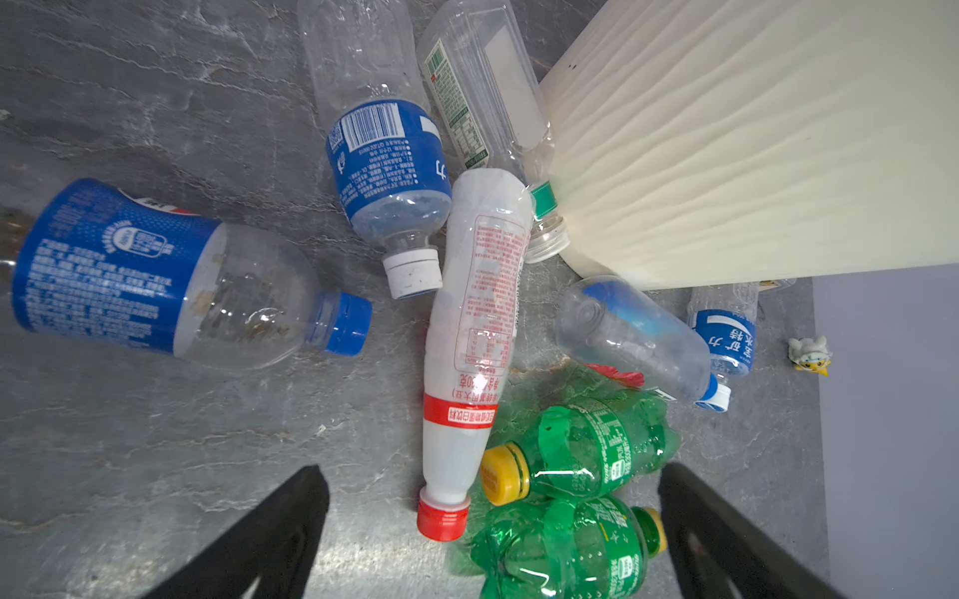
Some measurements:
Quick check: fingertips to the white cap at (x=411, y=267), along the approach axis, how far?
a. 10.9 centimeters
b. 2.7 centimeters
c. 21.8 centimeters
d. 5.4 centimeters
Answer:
a. 10.9 centimeters
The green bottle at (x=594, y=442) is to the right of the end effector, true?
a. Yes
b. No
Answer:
a. Yes
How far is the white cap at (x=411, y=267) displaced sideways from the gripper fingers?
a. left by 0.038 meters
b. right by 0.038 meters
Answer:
a. left by 0.038 meters
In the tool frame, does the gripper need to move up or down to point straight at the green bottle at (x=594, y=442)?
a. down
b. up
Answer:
a. down
